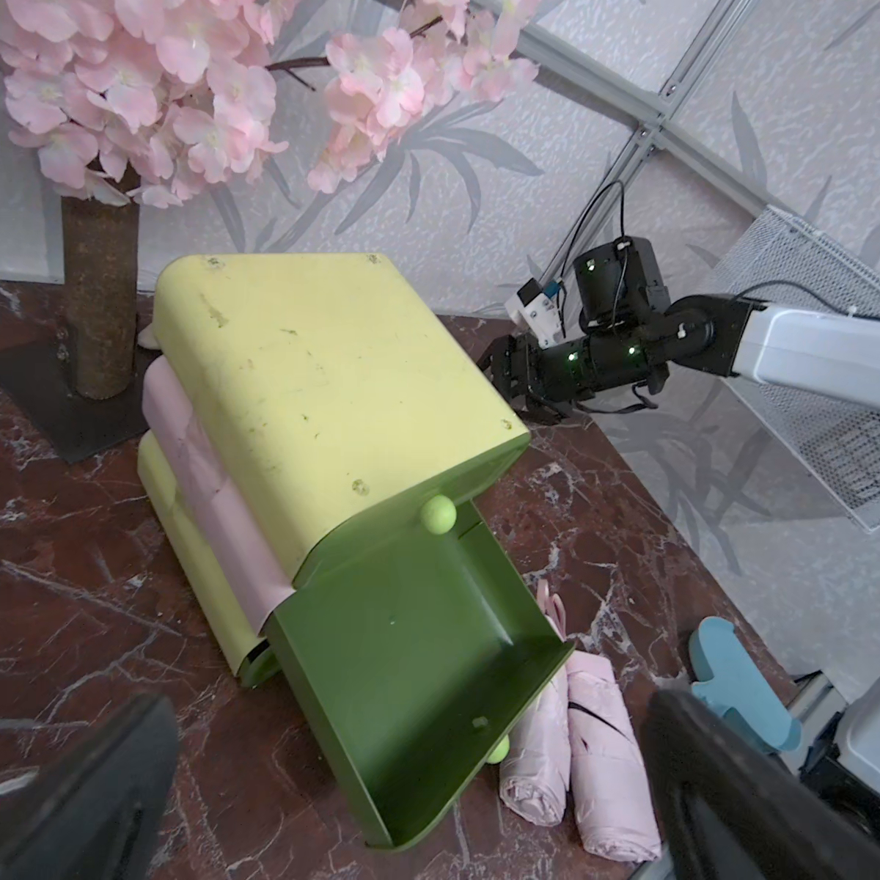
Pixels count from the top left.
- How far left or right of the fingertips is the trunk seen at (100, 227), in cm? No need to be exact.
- 23 cm to the left
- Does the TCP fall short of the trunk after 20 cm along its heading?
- yes
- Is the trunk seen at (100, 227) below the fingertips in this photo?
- no
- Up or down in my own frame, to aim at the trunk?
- up
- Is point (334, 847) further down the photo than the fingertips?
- yes
